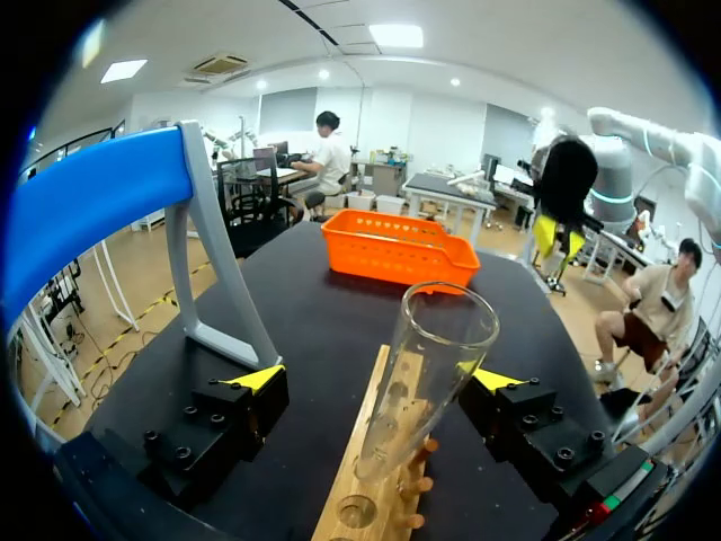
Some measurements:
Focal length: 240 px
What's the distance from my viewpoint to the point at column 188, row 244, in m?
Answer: 2.22 m.
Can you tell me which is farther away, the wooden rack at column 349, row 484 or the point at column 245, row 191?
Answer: The point at column 245, row 191.
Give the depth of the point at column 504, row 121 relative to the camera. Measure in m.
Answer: 3.71 m.
